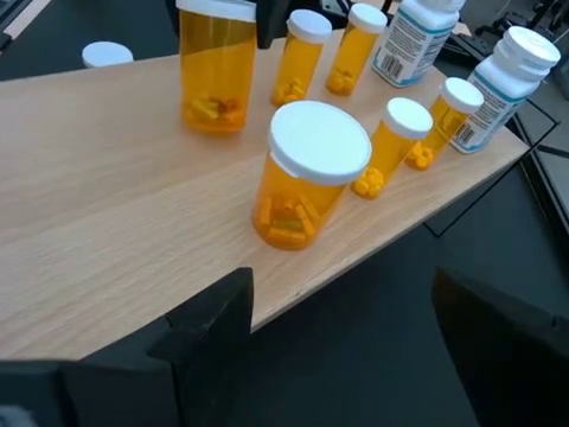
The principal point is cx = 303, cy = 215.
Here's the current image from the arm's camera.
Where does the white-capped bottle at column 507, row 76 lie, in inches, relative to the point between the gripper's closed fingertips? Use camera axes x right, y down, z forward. [5.0, -4.4, 5.8]
